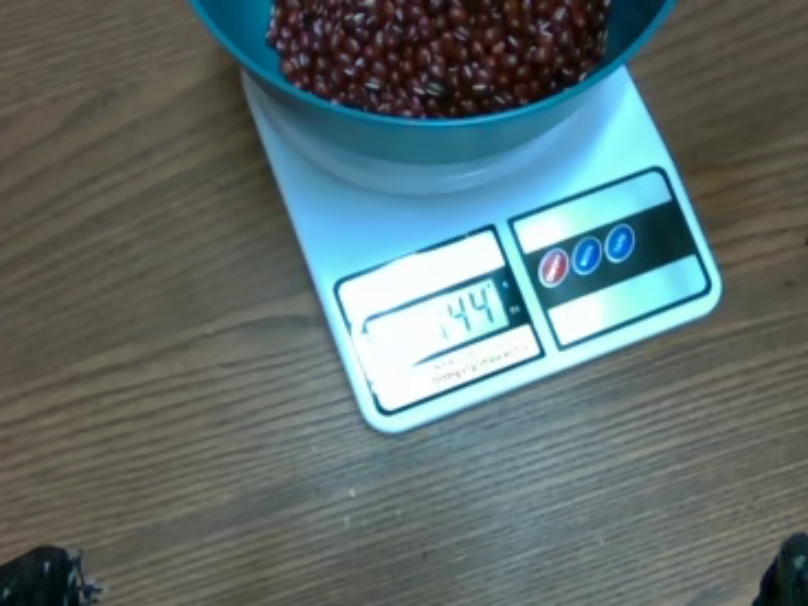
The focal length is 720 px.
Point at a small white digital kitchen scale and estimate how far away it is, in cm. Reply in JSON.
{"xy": [512, 262], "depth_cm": 28.1}
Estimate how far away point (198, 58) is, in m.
0.32
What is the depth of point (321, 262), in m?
0.28
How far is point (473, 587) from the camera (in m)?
0.27
